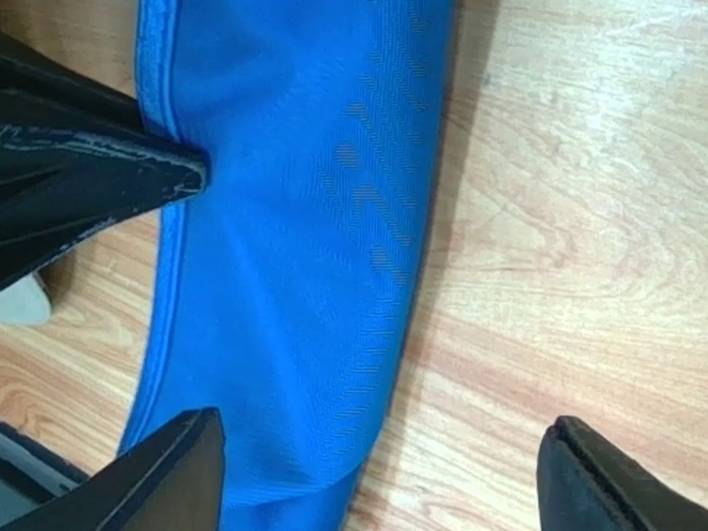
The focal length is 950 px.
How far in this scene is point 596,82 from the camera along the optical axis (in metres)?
0.181

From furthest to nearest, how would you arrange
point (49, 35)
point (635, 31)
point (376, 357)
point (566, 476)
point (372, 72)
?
point (49, 35), point (376, 357), point (372, 72), point (635, 31), point (566, 476)

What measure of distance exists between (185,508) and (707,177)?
113 mm

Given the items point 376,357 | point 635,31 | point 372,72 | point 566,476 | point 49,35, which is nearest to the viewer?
point 566,476

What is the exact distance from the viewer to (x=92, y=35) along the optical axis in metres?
0.269

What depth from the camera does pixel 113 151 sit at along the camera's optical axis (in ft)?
0.736

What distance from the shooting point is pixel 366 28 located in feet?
0.620

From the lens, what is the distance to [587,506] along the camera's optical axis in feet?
0.348

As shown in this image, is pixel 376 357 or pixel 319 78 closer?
pixel 319 78

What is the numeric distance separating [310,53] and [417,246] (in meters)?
0.049

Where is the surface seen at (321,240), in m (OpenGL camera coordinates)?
(-0.008, 0.006, -0.222)

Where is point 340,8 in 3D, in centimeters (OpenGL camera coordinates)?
(-0.3, 5.1, -19.2)

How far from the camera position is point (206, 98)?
0.227m

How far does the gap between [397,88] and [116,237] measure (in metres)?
0.141

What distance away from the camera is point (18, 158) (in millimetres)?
215

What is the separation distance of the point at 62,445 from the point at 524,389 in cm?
23.4

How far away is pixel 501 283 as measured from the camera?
0.214 metres

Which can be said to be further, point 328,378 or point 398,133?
point 328,378

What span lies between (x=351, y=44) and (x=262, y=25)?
2.5 cm

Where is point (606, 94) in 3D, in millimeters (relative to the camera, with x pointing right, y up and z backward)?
(48, 32, -180)

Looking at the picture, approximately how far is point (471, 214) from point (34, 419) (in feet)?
0.831

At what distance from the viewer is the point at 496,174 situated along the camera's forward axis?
0.203 meters

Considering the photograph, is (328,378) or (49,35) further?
(49,35)
